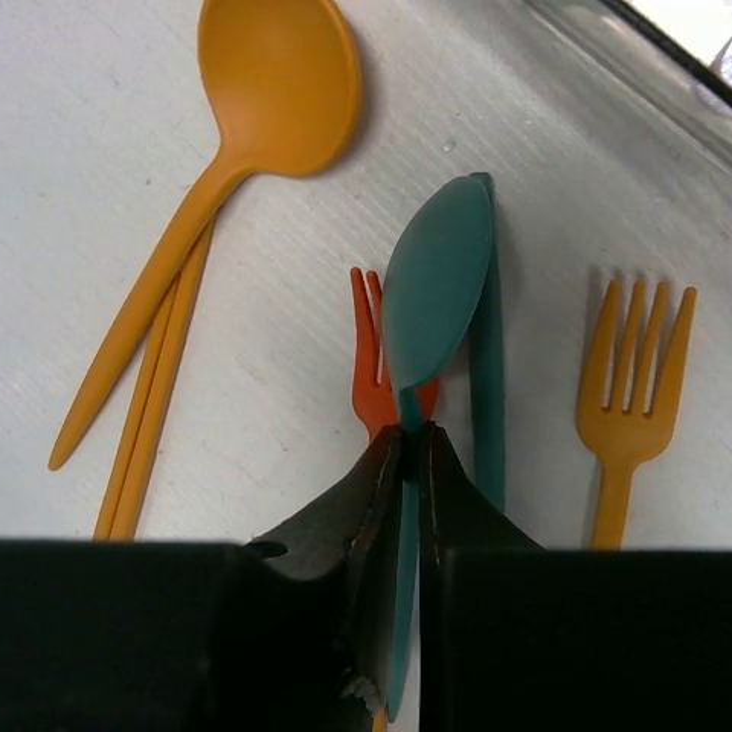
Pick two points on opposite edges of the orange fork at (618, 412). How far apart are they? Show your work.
Physical size ≈ 2.3 cm
Edge pixels: (577, 405), (674, 422)
Apparent size = √((674 − 577)² + (422 − 405)²) = 98 px
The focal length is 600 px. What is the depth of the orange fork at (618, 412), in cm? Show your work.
Depth = focal length × physical size ÷ apparent size = 600 × 2.3 ÷ 98 = 14.1 cm
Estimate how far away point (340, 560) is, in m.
0.07
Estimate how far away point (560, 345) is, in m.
0.14
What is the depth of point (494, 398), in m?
0.15
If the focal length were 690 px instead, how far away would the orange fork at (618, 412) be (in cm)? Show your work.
Depth = focal length × physical size ÷ apparent size = 690 × 2.3 ÷ 98 = 16.2 cm
